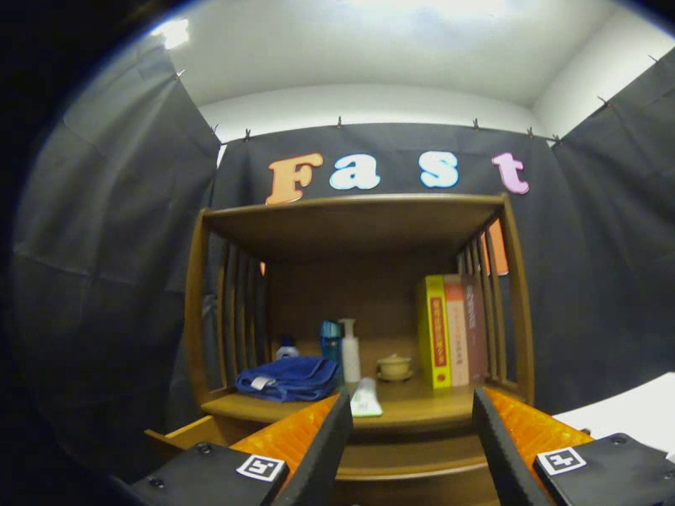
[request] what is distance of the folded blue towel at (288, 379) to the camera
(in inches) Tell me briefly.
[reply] The distance from the camera to the folded blue towel at (288, 379) is 20.5 in.
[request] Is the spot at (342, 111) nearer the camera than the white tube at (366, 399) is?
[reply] no
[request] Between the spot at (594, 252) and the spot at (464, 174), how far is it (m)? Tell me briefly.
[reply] Going straight from the spot at (464, 174) to the spot at (594, 252) covers 0.783 m.
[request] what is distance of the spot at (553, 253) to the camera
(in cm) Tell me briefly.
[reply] The spot at (553, 253) sits 90.7 cm from the camera.
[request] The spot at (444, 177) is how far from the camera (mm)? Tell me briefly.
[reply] The range from the camera to the spot at (444, 177) is 1214 mm.
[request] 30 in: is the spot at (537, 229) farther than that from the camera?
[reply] yes
